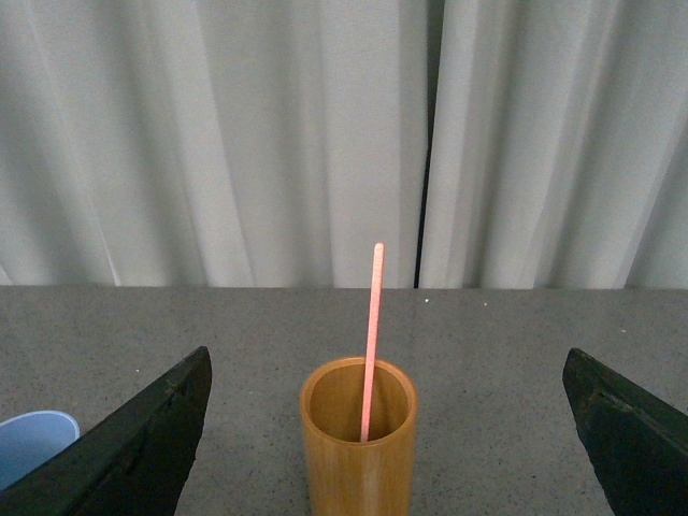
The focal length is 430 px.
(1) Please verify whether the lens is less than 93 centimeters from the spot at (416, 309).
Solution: Yes
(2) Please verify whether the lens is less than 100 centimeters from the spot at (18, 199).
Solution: Yes
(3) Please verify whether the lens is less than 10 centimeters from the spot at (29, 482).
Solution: Yes
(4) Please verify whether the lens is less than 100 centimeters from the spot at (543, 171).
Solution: Yes
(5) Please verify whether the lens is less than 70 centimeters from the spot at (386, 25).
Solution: Yes
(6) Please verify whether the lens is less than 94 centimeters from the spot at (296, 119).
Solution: Yes
